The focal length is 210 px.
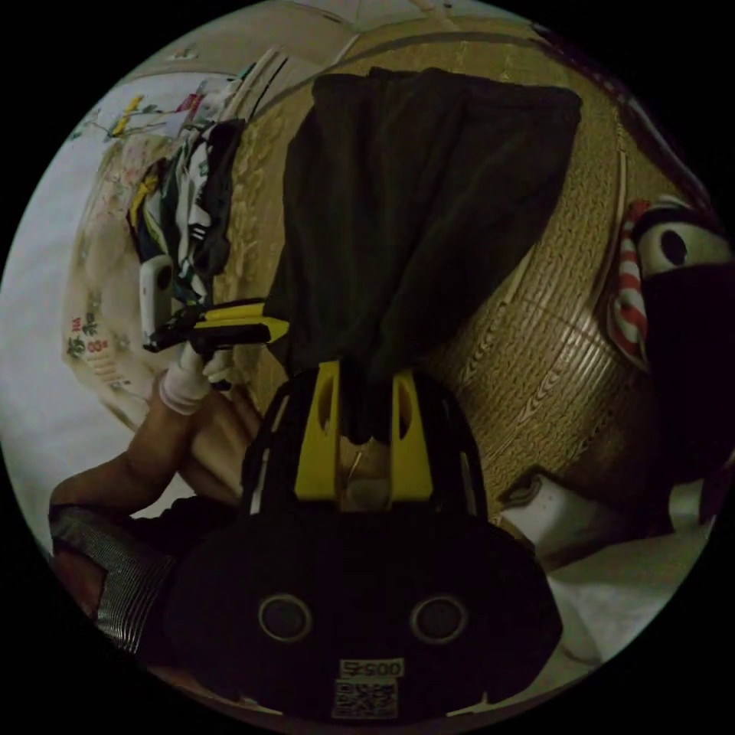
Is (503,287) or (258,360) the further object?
(258,360)

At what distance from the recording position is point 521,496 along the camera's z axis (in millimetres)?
121

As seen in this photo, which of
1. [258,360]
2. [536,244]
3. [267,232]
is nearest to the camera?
[536,244]

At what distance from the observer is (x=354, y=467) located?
269 millimetres

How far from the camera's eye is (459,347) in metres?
0.14

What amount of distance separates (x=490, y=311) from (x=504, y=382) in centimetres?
4.9

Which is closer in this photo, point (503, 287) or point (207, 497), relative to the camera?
point (503, 287)

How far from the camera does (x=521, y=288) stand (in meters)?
0.11

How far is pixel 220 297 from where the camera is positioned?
1.567 ft

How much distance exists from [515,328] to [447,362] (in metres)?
0.06

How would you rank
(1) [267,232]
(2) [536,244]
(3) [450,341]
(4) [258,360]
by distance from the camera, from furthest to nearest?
(4) [258,360] > (1) [267,232] > (3) [450,341] > (2) [536,244]

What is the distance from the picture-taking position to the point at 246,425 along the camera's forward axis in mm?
416

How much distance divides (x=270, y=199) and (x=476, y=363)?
0.37 metres

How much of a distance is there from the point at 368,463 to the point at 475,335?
0.19 meters

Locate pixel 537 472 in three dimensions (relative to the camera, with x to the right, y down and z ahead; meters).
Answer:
(0.130, 0.077, 0.124)

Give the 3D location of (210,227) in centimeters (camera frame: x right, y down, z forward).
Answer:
(-42.5, -38.8, 39.6)

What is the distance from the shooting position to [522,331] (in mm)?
116

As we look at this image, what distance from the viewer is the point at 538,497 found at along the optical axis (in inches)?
4.16

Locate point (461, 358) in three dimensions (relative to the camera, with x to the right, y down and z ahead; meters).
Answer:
(0.067, -0.010, 0.147)

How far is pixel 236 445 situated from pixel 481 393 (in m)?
0.43

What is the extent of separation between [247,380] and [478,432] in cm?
46.4

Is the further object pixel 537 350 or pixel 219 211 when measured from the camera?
pixel 219 211

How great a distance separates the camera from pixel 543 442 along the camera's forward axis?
119 millimetres
